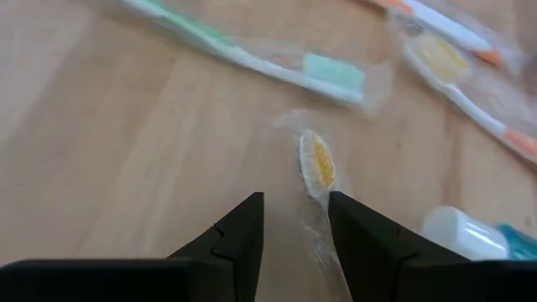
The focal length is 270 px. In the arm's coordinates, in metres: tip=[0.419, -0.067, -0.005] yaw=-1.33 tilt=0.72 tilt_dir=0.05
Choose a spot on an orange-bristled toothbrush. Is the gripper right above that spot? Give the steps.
Orange-bristled toothbrush: at (318, 162)
Spot straight below the gripper: (295, 201)
Offset right in the picture ≈ 0.009 m
Offset up in the picture ≈ 0.015 m
Picture right, in the arm's axes = (cos(yaw), sin(yaw)) = (cos(-1.33), sin(-1.33)) = (0.238, -0.971)
Picture up, in the arm's axes = (-sin(yaw), cos(yaw)) = (0.971, 0.238)
Move = offset right * picture right + offset up * picture up = 0.009 * (0.238, -0.971) + 0.015 * (0.971, 0.238) = (0.017, -0.005) m
Goal = tip + move = (0.419, -0.067) + (0.017, -0.005) = (0.436, -0.072) m
Length of the move = sqrt(0.017^2 + (-0.005)^2) = 0.018 m
Lined up (within 0.02 m)? 0.018 < 0.02, so yes
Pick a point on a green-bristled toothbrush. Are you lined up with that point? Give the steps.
Green-bristled toothbrush: at (334, 75)
Spot straight below the gripper: (295, 201)
Offset right in the picture ≈ 0.019 m
Offset up in the picture ≈ 0.058 m
Picture right, in the arm's axes = (cos(yaw), sin(yaw)) = (cos(-1.33), sin(-1.33)) = (0.238, -0.971)
Picture up, in the arm's axes = (-sin(yaw), cos(yaw)) = (0.971, 0.238)
Move = offset right * picture right + offset up * picture up = 0.019 * (0.238, -0.971) + 0.058 * (0.971, 0.238) = (0.061, -0.005) m
Goal = tip + move = (0.419, -0.067) + (0.061, -0.005) = (0.480, -0.072) m
Length of the move = sqrt(0.061^2 + (-0.005)^2) = 0.061 m
Lined up (within 0.02 m)? 0.061 >= 0.02, so no
